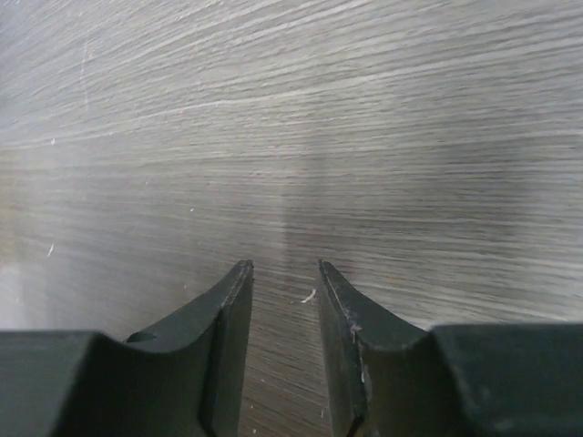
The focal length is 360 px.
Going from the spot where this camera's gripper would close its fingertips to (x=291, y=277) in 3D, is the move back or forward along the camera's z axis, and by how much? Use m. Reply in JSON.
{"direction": "forward", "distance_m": 0.049}

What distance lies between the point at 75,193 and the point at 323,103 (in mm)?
278

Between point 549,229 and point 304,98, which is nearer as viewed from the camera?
point 549,229

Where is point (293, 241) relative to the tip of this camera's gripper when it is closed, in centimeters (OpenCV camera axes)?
(0.6, -0.8, 4.5)

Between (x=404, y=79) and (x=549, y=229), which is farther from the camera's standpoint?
(x=404, y=79)

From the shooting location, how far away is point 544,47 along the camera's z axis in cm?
12.0

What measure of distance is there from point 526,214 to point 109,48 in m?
0.294

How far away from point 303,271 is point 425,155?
3.38 inches

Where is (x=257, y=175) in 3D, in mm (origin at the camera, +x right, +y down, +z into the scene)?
(-17, -27, 202)

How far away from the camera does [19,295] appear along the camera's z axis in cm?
47.9

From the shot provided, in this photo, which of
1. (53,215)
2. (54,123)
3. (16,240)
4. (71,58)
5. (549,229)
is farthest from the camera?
(16,240)

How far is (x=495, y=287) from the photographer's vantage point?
139 millimetres

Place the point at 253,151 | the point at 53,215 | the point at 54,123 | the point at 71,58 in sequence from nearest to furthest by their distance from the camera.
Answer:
the point at 253,151 → the point at 71,58 → the point at 54,123 → the point at 53,215

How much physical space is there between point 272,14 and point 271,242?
0.120 meters

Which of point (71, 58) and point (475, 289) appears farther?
point (71, 58)

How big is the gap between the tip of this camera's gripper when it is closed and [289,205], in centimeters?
5.1

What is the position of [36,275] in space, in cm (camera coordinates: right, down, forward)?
(-30.4, 6.4, 43.1)

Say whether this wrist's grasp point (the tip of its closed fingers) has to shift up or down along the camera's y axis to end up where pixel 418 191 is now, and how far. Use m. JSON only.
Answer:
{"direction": "up", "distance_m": 0.031}

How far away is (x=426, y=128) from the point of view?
146 millimetres

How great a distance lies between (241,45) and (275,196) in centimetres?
8.5

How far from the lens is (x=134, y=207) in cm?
28.1

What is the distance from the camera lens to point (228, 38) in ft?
0.658

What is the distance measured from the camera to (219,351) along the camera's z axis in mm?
75

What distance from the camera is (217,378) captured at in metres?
0.072

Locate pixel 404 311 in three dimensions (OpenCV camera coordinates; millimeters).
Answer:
(53, 41, 163)

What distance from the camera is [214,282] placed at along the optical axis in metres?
0.237

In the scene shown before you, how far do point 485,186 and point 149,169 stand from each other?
0.218m
